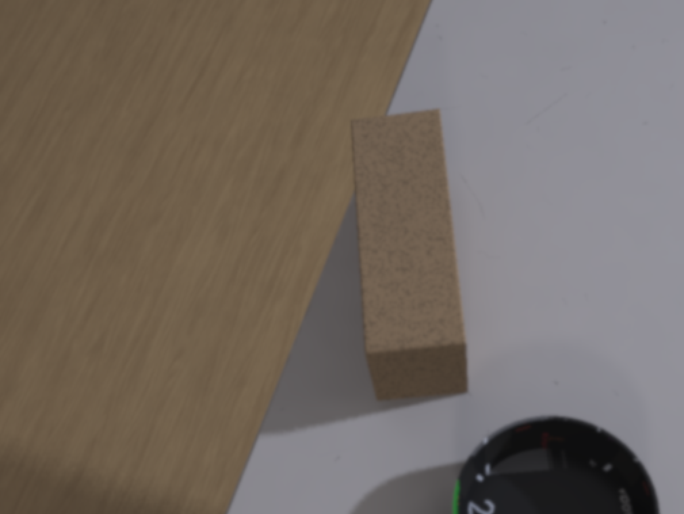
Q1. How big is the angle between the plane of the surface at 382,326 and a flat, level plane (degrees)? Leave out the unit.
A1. 0

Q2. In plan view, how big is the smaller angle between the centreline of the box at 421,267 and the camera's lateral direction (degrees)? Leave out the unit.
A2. 87

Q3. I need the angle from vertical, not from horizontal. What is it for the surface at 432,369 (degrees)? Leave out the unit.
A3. 0

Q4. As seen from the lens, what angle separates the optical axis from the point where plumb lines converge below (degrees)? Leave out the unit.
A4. 32

